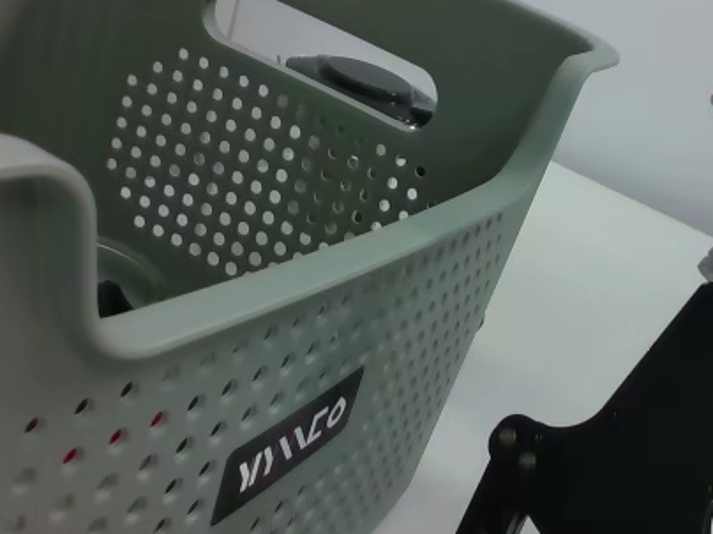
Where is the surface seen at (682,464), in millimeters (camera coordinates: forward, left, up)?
(281, -86, -52)

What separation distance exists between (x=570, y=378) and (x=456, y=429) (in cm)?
10.8

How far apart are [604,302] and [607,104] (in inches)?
12.64

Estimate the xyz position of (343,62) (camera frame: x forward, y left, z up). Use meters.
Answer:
(0.522, 0.006, 0.099)

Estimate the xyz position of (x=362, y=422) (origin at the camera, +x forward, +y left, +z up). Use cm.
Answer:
(29.8, -0.2, -4.3)

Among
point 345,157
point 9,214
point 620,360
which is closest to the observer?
point 9,214

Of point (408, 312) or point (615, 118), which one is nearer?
point (408, 312)

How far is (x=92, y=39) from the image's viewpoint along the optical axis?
46.9 centimetres

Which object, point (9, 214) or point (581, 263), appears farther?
point (581, 263)

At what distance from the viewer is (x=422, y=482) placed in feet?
1.428

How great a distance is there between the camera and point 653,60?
91.2cm

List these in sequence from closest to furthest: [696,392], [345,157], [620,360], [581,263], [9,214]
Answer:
1. [9,214]
2. [696,392]
3. [345,157]
4. [620,360]
5. [581,263]

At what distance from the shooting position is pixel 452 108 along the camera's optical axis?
0.410 metres

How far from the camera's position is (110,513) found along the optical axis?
202 millimetres

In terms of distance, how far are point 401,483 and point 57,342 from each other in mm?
250

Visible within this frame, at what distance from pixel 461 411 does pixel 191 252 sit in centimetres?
14.2

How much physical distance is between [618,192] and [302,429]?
70.1cm

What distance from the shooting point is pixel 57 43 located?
46.8 centimetres

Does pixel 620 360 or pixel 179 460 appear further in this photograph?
pixel 620 360

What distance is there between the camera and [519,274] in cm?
67.2

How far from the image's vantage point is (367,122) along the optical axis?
43.1 centimetres

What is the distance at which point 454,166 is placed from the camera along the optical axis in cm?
41.4

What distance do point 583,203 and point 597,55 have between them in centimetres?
52.1
